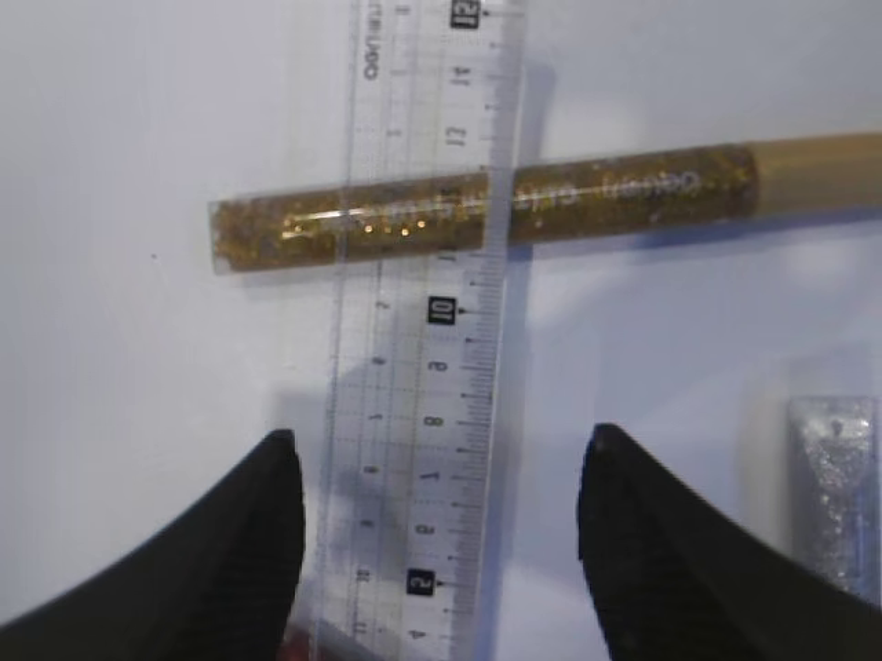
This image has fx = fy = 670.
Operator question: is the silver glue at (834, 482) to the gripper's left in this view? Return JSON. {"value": false}
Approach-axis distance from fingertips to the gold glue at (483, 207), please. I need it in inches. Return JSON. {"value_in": 0.6}
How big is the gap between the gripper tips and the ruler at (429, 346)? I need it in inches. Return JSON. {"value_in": 0.7}
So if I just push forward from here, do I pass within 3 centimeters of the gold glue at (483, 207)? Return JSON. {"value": false}
